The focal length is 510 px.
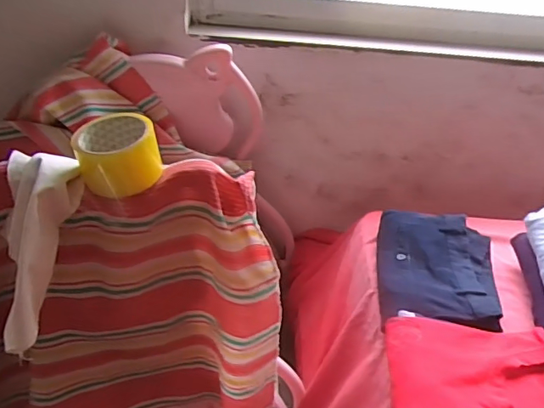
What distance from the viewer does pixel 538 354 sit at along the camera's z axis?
2.198 ft

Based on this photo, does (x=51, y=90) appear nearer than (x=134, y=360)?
No

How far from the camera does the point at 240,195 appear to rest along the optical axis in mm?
620

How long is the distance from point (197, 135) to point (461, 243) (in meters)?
0.542

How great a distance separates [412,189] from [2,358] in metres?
0.913

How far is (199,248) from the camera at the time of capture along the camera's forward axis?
0.642 m

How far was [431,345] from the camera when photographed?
667 millimetres

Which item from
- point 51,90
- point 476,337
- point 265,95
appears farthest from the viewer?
point 265,95

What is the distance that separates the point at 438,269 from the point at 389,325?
0.570ft

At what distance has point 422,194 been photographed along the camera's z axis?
121.3 cm

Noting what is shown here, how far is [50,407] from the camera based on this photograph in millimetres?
733

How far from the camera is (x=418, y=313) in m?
0.748

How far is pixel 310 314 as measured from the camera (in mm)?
1023

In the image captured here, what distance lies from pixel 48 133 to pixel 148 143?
473 mm

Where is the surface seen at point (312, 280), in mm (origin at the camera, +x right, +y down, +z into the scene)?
(85, 162, 1068)

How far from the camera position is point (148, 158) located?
1.896 ft

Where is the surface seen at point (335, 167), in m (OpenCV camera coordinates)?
(0.143, -0.083, 1.161)

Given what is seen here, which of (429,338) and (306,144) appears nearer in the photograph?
(429,338)

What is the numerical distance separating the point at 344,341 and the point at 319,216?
1.437ft

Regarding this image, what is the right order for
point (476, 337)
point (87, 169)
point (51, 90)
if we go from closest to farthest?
point (87, 169) → point (476, 337) → point (51, 90)

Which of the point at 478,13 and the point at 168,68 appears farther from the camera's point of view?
the point at 478,13

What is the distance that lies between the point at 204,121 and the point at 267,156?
178mm

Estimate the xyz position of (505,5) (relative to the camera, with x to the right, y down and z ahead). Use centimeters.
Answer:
(47.6, -40.4, 108.8)
